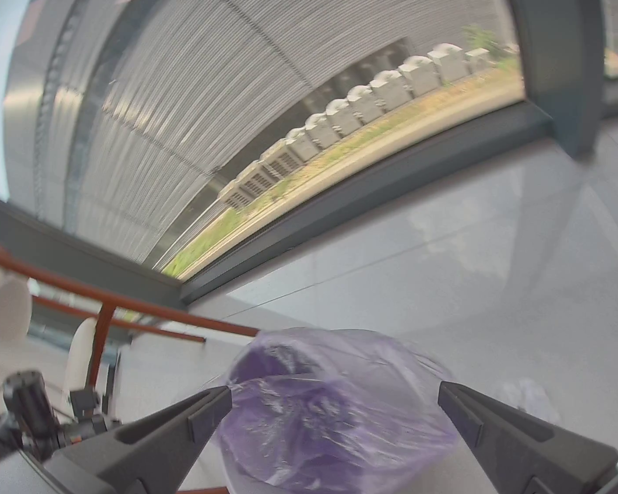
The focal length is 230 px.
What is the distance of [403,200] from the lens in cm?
49.2

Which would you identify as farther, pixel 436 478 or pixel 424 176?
pixel 424 176

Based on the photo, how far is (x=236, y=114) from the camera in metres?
0.45

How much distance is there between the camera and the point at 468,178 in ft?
1.34

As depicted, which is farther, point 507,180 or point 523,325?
point 507,180

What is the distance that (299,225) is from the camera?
0.61 metres

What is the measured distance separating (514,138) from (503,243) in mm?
238

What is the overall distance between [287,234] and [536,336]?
59.1 centimetres

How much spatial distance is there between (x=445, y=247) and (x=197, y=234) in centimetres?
76.3

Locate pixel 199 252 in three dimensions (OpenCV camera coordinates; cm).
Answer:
(-43.4, 1.4, 87.0)

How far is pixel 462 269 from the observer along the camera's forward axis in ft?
1.13

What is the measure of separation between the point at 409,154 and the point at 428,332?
38.1 cm

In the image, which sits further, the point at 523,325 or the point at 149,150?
the point at 149,150

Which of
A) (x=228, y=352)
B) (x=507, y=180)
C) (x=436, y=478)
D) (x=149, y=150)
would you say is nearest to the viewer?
(x=436, y=478)

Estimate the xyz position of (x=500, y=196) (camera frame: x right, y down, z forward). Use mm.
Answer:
(362, -109, 346)

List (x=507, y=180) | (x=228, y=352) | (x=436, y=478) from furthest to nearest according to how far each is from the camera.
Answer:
(x=228, y=352), (x=507, y=180), (x=436, y=478)

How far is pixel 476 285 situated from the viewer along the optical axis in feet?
1.04

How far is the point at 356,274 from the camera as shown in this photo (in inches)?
19.28

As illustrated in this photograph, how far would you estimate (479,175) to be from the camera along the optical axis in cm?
39.3

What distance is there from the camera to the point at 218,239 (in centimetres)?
80.8

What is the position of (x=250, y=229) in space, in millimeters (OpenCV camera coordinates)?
(-192, -58, 744)

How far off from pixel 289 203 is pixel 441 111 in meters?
0.45

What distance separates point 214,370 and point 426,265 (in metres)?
0.74
